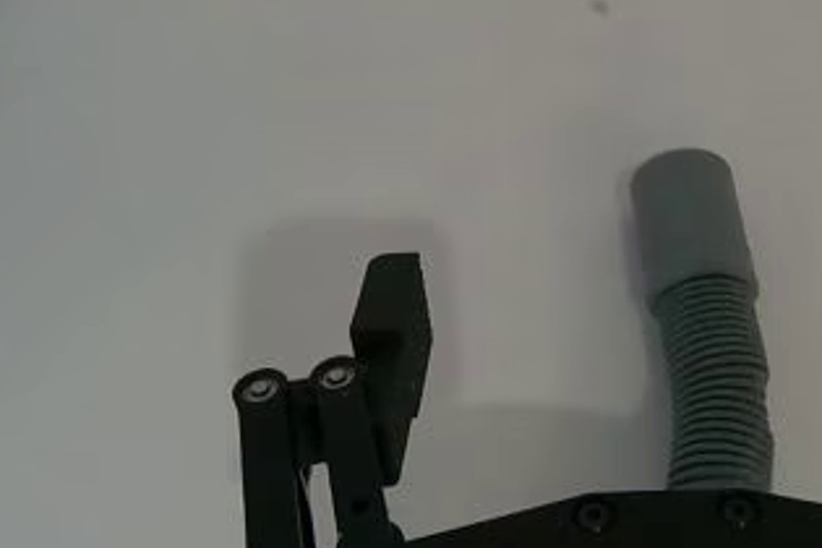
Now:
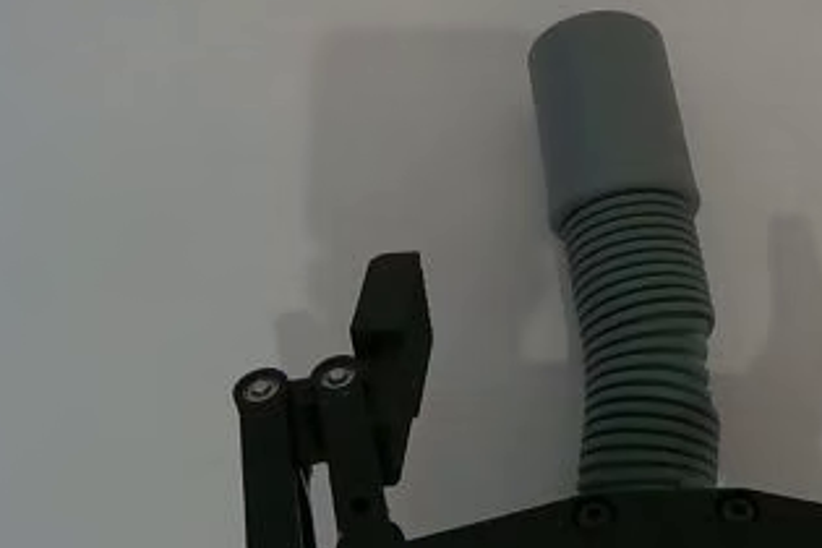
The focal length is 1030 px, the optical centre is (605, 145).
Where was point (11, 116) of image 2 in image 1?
[250, 193]
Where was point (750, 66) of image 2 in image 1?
[806, 208]
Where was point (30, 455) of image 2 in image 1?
hidden
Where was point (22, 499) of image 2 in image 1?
hidden
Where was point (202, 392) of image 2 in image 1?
hidden
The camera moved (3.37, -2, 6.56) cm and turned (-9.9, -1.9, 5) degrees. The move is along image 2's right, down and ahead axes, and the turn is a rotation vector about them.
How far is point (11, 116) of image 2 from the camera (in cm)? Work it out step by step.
Same point in image 1: (250, 193)
Lens distortion: small
With the camera's turn undone = (250, 193) rotated by (9.9, 1.9, -5) degrees = (284, 44)
Parallax in x = 284 - 11 = 273 px
Pixels from centre = 284 - 605 = -321 px
Depth = (focal length * move right - pixels from centre * move ahead) / parallax = (1030 * 3.37 - (-321) * 6.56) / 273 = (3471.1 - (-2105.76)) / 273 = 5576.86 / 273 = 20.4 cm
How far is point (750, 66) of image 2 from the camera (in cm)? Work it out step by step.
Same point in image 1: (806, 208)
Lens distortion: small
With the camera's turn undone = (806, 208) rotated by (9.9, 1.9, -5) degrees = (840, 10)
Parallax in x = 840 - 750 = 90 px
Pixels from centre = 840 - 605 = 235 px
Depth = (focal length * move right - pixels from centre * move ahead) / parallax = (1030 * 3.37 - 235 * 6.56) / 90 = (3471.1 - 1541.6) / 90 = 1929.5 / 90 = 21.4 cm
